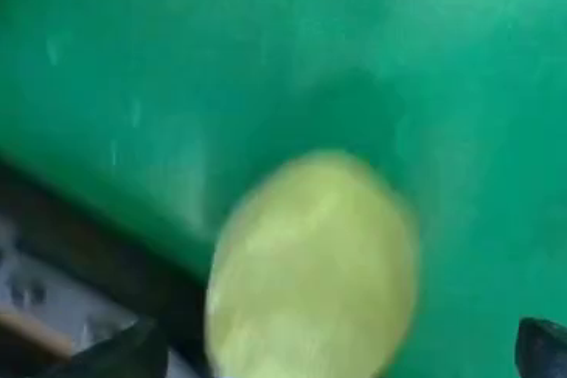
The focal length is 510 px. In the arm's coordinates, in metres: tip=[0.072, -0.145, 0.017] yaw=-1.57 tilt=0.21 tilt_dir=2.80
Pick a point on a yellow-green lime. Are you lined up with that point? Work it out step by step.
Yellow-green lime: pixel (311, 283)
Going straight down, the gripper lands at: (345, 338)
Gap right in the image ≈ -0.007 m
Gap up in the image ≈ 0.016 m
Image right, in the arm's axes = (cos(yaw), sin(yaw)) = (cos(-1.57), sin(-1.57)) = (0.001, -1.000)
Image up, in the arm's axes = (-sin(yaw), cos(yaw)) = (1.000, 0.001)
Move = gap right × image right + gap up × image up = -0.007 × (0.001, -1.000) + 0.016 × (1.000, 0.001) = (0.016, 0.007) m
Target = tip + move = (0.072, -0.145) + (0.016, 0.007) = (0.088, -0.138) m
Distance to move = √(0.016² + 0.007²) = 0.017 m
Lined up (within 0.02 m)? 0.017 < 0.02, so yes
